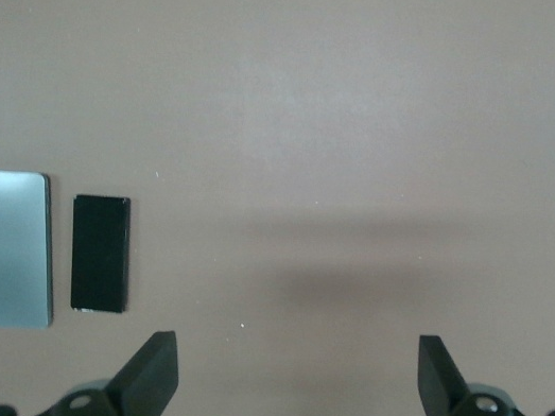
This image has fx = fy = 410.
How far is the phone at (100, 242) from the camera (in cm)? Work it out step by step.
True size ≈ 15.6 cm
Endpoints: (98, 311), (102, 196)
Size in the image = √((102 - 98)² + (311 - 196)²) = 115 px
Distance = focal length × true size / size in the image = 410 × 15.6 / 115 = 55.6 cm
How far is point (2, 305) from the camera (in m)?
0.55
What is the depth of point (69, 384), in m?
0.57
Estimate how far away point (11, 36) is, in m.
0.53
